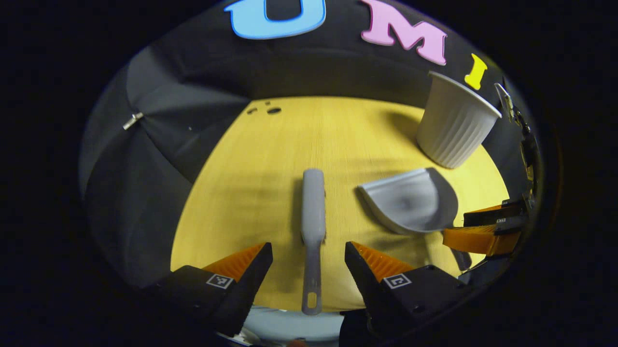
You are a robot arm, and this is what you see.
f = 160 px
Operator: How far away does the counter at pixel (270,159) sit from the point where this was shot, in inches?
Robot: About 14 inches from the camera.
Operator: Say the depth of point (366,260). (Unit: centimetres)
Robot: I'd estimate 10 centimetres.
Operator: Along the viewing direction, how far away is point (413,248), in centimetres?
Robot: I'd estimate 20 centimetres.
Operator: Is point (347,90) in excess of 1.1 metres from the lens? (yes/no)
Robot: no
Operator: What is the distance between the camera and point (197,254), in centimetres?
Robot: Roughly 20 centimetres.
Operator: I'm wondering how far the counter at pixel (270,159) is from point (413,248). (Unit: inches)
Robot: roughly 15 inches
